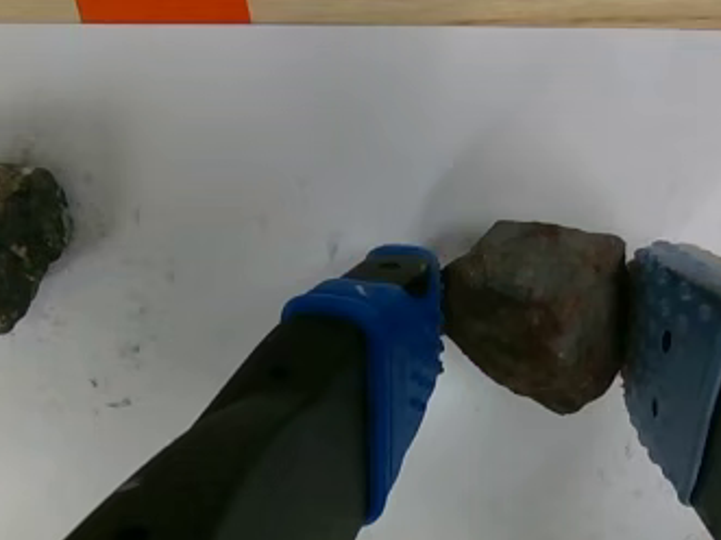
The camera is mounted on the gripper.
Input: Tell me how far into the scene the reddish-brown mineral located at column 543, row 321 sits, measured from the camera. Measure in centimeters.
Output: The camera is 12cm from the reddish-brown mineral located at column 543, row 321.
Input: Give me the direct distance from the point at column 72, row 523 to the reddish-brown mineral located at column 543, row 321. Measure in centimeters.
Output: Best guess: 8cm.
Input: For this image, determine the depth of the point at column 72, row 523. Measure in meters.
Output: Roughly 0.14m from the viewpoint.
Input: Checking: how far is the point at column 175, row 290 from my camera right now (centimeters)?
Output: Approximately 12cm.
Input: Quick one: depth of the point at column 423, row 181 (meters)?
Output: The camera is 0.11m from the point at column 423, row 181.
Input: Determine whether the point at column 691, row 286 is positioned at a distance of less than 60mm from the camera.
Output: nope
